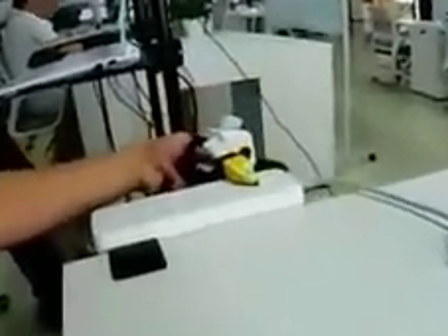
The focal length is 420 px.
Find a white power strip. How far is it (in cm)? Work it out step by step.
Position in the image: (188, 208)
Opposite edges: (94, 232), (299, 183)
Span in pixels = √((299 - 94)² + (232 - 183)²) = 211 px
Actual span ≈ 22.2 cm
Depth = focal length × actual span / span in pixels = 420 × 22.2 / 211 = 44.2 cm
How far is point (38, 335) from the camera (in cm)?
137.0
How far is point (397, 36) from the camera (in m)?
3.722
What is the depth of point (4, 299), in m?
1.531
